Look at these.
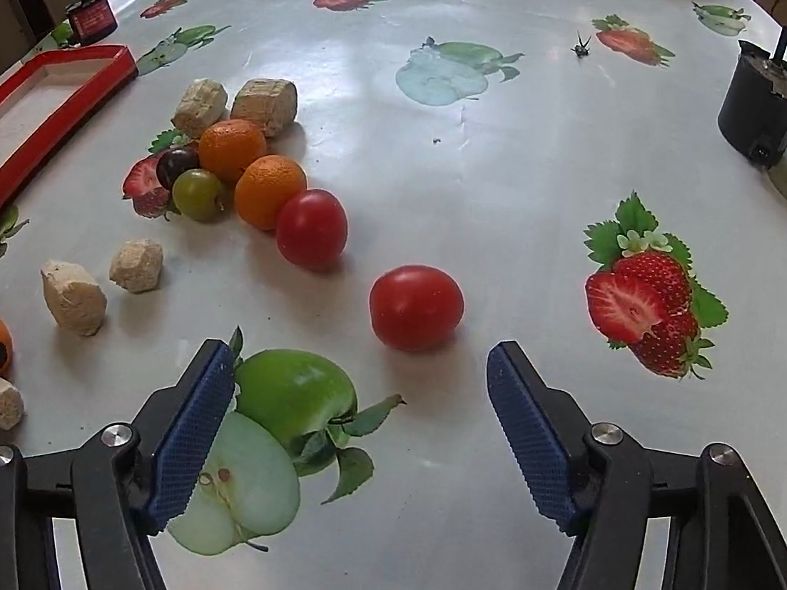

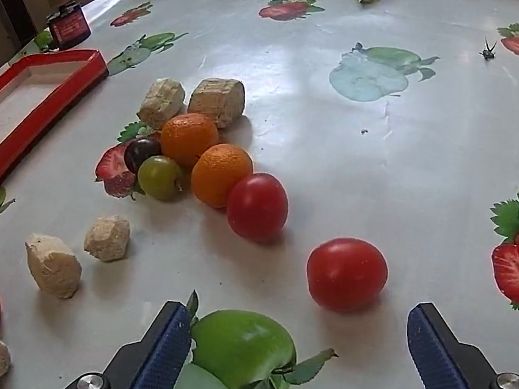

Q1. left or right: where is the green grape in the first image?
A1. left

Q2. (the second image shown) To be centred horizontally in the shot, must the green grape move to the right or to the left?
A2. right

